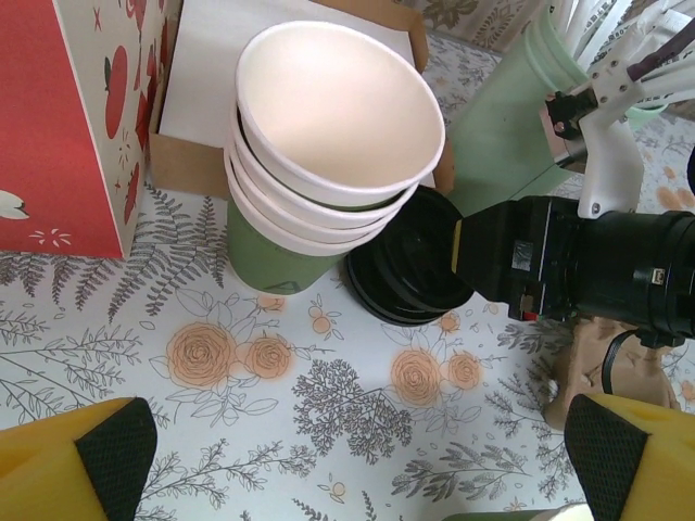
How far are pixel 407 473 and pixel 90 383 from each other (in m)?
0.20

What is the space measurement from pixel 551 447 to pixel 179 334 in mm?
281

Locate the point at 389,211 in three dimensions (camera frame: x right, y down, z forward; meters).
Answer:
(0.016, -0.021, 0.178)

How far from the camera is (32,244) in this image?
23.6 centimetres

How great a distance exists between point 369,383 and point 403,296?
65 millimetres

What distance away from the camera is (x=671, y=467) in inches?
2.54

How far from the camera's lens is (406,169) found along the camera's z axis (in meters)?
0.19

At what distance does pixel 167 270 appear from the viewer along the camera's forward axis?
0.892 feet

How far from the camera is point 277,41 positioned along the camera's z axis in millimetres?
175

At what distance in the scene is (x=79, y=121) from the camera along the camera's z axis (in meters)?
0.16

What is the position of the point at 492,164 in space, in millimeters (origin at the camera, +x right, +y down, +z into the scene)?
(109, -74, 324)

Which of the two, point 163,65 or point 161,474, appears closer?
point 161,474

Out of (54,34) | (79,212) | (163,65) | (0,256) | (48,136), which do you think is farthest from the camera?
(163,65)

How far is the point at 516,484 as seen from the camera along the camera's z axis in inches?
11.65

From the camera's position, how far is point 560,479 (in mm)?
310

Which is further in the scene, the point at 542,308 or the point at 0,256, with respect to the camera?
the point at 0,256

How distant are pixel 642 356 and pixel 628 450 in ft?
1.07

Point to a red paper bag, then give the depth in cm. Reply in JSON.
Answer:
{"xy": [76, 119], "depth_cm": 15.8}
